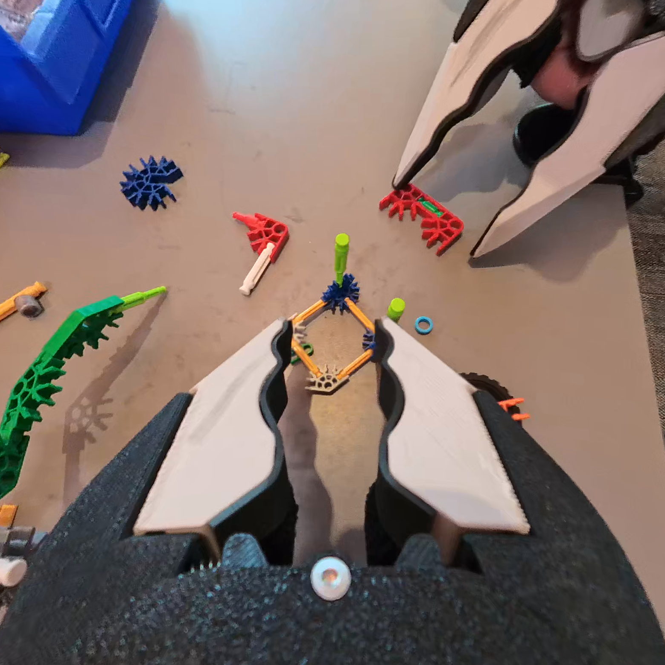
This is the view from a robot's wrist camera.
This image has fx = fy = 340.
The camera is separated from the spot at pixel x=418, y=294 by 19.4 cm.
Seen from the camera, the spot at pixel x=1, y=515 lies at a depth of 15.4 cm.
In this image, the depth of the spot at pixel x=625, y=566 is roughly 5.3 cm.
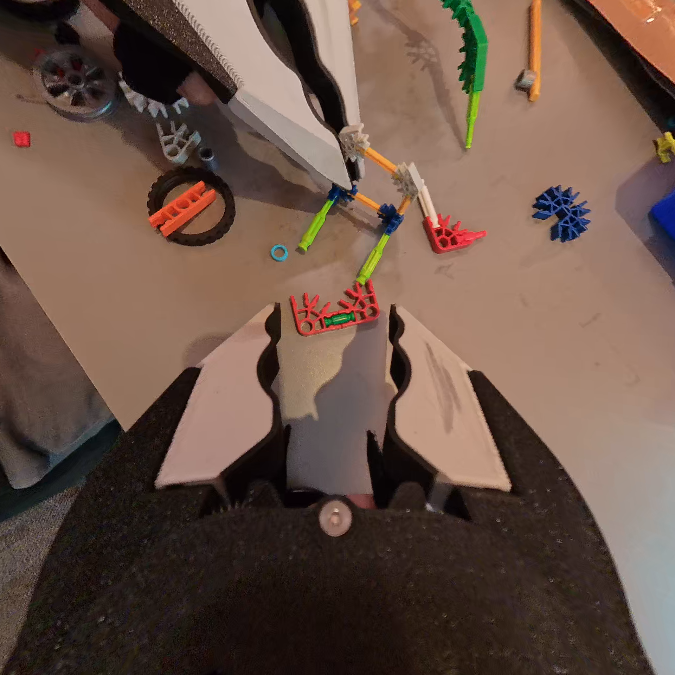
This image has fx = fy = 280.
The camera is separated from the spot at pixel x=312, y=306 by 16.0 cm.
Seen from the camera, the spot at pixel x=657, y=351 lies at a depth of 18.9 cm.
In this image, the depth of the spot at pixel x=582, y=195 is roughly 19.9 cm.
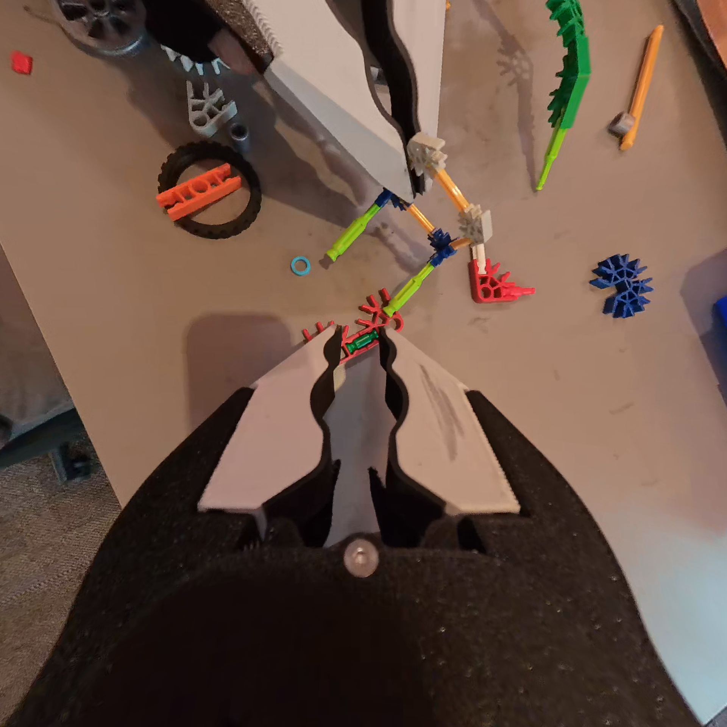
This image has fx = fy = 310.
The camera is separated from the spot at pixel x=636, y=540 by 18.1 cm.
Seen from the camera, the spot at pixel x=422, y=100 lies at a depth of 10.2 cm.
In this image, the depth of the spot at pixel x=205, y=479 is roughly 6.8 cm.
